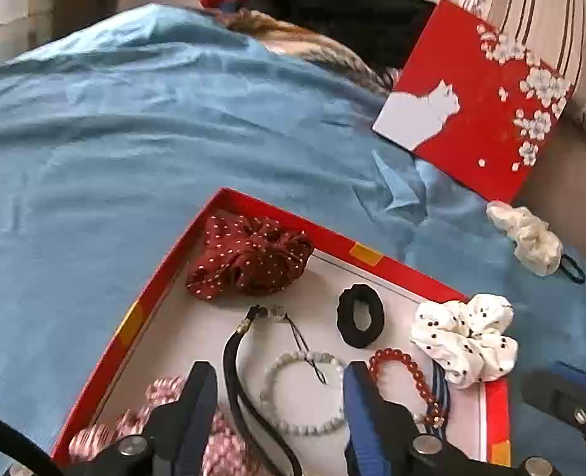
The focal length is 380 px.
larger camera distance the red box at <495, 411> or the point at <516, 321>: point at <516, 321>
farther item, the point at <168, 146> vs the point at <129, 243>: point at <168, 146>
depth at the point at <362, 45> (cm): 62
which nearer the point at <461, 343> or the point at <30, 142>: point at <461, 343>
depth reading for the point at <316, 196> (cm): 36
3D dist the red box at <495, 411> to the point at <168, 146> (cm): 37
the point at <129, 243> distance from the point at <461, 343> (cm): 25
